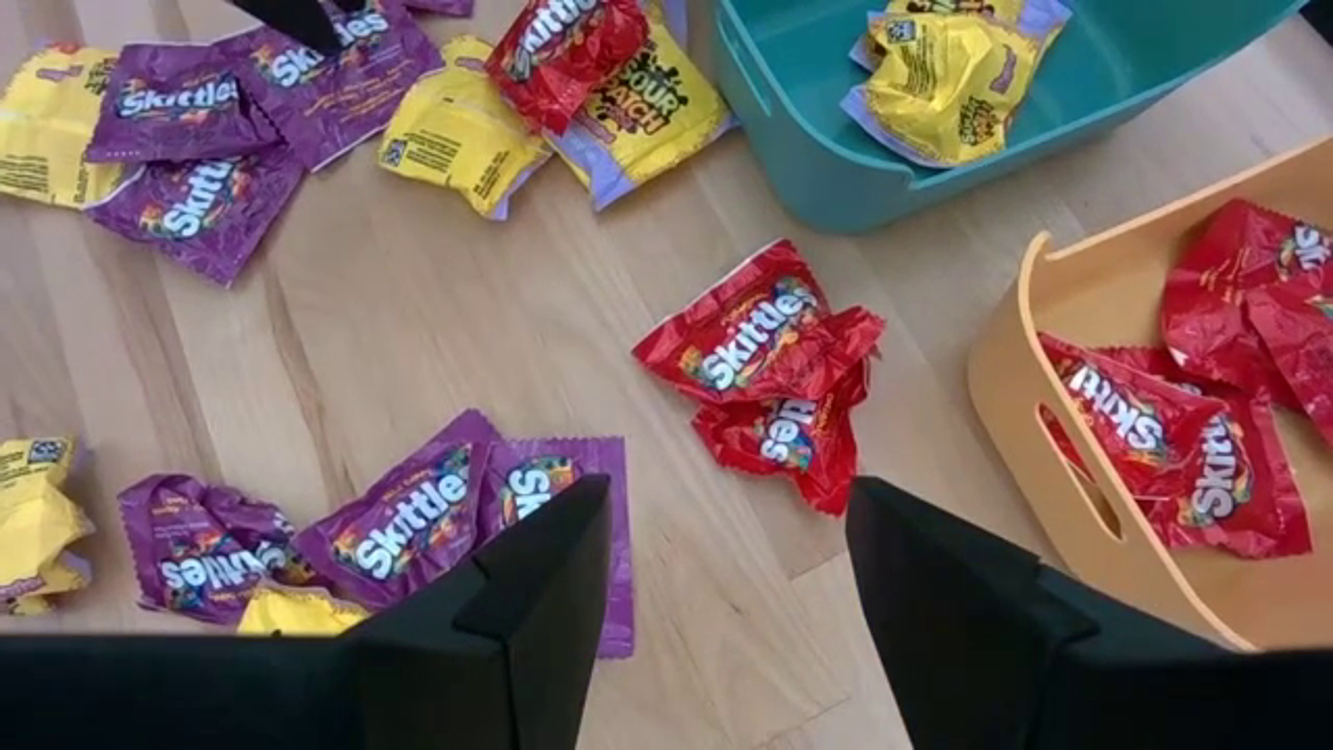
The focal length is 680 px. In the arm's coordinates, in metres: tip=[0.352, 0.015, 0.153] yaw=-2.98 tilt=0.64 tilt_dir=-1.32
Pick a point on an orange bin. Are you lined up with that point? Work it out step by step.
Orange bin: pixel (1252, 603)
Where the gripper would land, going straight down: (720, 542)
Error right in the image: about 0.193 m
Error up in the image: about -0.023 m
Image right, in the arm's axes = (cos(yaw), sin(yaw)) = (cos(-2.98), sin(-2.98)) = (-0.987, -0.161)
Image up, in the arm's axes = (-sin(yaw), cos(yaw)) = (0.161, -0.987)
Move = error right * image right + error up * image up = 0.193 * (-0.987, -0.161) + (-0.023) * (0.161, -0.987) = (-0.194, -0.008) m
Goal = tip + move = (0.352, 0.015) + (-0.194, -0.008) = (0.158, 0.007) m
Distance to move = sqrt((-0.194)^2 + (-0.008)^2) = 0.194 m
Lined up (within 0.02 m)? 0.194 >= 0.02, so no
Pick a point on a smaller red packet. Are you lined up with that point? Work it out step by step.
Smaller red packet: pixel (784, 436)
Where the gripper would land, going straight down: (720, 542)
Error right in the image: about 0.025 m
Error up in the image: about 0.037 m
Image right, in the arm's axes = (cos(yaw), sin(yaw)) = (cos(-2.98), sin(-2.98)) = (-0.987, -0.161)
Image up, in the arm's axes = (-sin(yaw), cos(yaw)) = (0.161, -0.987)
Move = error right * image right + error up * image up = 0.025 * (-0.987, -0.161) + 0.037 * (0.161, -0.987) = (-0.019, -0.041) m
Goal = tip + move = (0.352, 0.015) + (-0.019, -0.041) = (0.333, -0.026) m
Distance to move = sqrt((-0.019)^2 + (-0.041)^2) = 0.045 m
Lined up (within 0.02 m)? 0.045 >= 0.02, so no
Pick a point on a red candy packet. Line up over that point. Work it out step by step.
Red candy packet: pixel (757, 344)
Where the gripper would land, going straight down: (720, 542)
Error right in the image: about 0.016 m
Error up in the image: about 0.072 m
Image right, in the arm's axes = (cos(yaw), sin(yaw)) = (cos(-2.98), sin(-2.98)) = (-0.987, -0.161)
Image up, in the arm's axes = (-sin(yaw), cos(yaw)) = (0.161, -0.987)
Move = error right * image right + error up * image up = 0.016 * (-0.987, -0.161) + 0.072 * (0.161, -0.987) = (-0.004, -0.074) m
Goal = tip + move = (0.352, 0.015) + (-0.004, -0.074) = (0.348, -0.059) m
Distance to move = sqrt((-0.004)^2 + (-0.074)^2) = 0.074 m
Already lined up (within 0.02 m)? 0.074 >= 0.02, so no
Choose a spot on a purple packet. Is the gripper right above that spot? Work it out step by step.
Purple packet: pixel (178, 113)
Where the gripper would land, going straight down: (720, 542)
Error right in the image: about -0.239 m
Error up in the image: about 0.186 m
Image right, in the arm's axes = (cos(yaw), sin(yaw)) = (cos(-2.98), sin(-2.98)) = (-0.987, -0.161)
Image up, in the arm's axes = (-sin(yaw), cos(yaw)) = (0.161, -0.987)
Move = error right * image right + error up * image up = -0.239 * (-0.987, -0.161) + 0.186 * (0.161, -0.987) = (0.266, -0.145) m
Goal = tip + move = (0.352, 0.015) + (0.266, -0.145) = (0.618, -0.130) m
Distance to move = sqrt(0.266^2 + (-0.145)^2) = 0.303 m
Lined up (within 0.02 m)? 0.303 >= 0.02, so no
